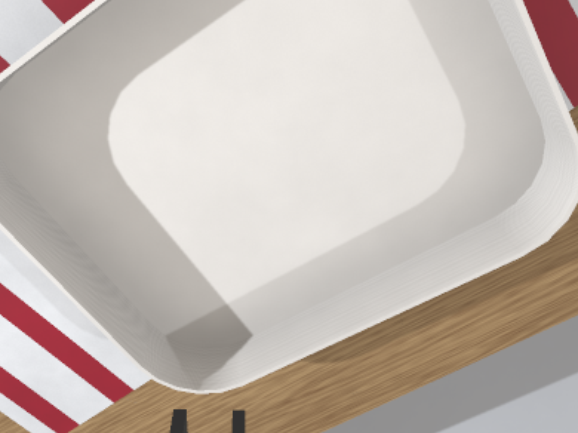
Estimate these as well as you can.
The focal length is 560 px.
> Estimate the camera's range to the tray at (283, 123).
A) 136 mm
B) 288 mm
B
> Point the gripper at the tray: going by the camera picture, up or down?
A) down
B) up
B
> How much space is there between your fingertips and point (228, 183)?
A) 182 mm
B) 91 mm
A
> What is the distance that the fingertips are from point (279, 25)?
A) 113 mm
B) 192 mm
B
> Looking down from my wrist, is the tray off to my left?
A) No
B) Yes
A
